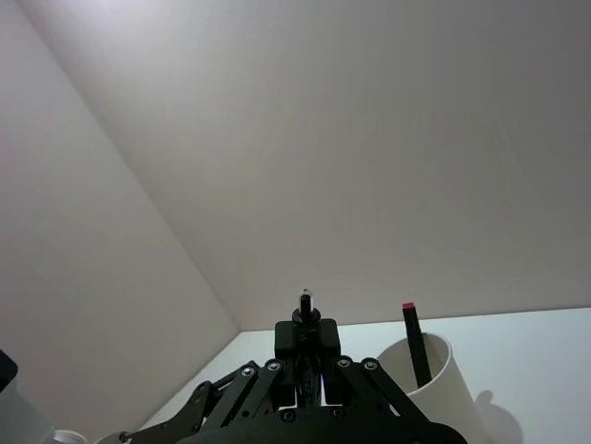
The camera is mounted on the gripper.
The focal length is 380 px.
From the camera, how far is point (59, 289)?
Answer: Roughly 803 mm.
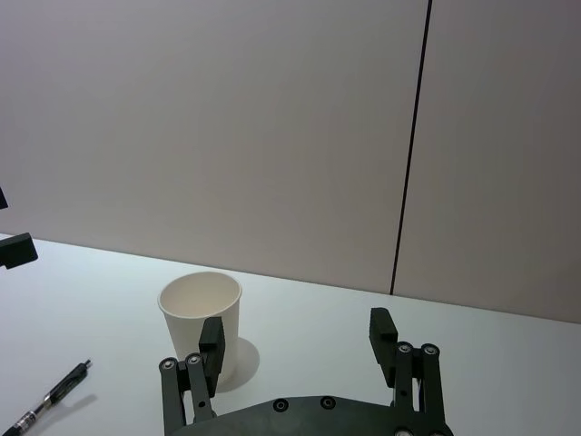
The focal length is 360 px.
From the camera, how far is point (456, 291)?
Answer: Roughly 541 mm.
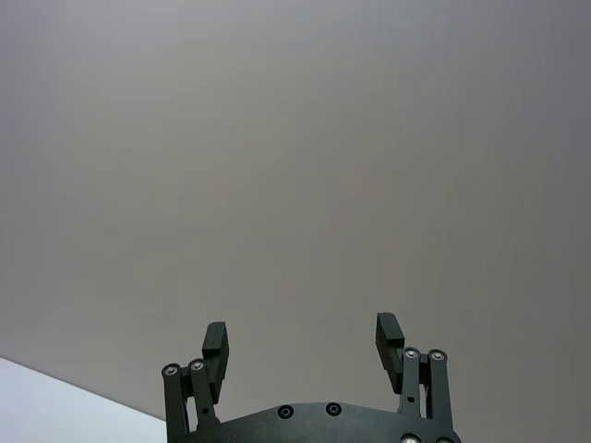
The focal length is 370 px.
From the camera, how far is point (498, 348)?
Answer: Roughly 318 mm.
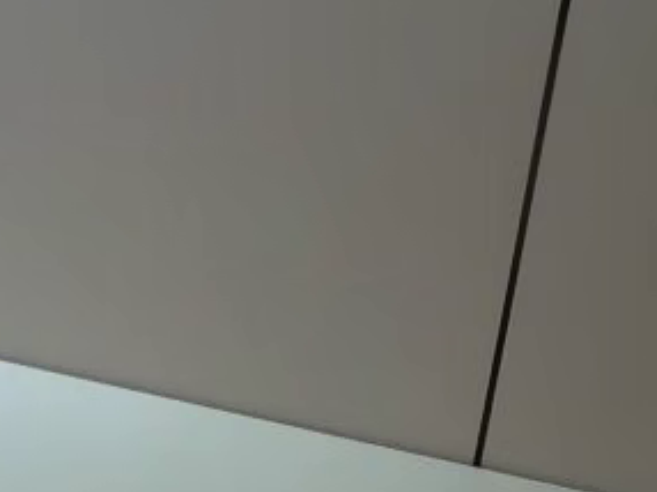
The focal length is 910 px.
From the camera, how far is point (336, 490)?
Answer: Roughly 491 mm.
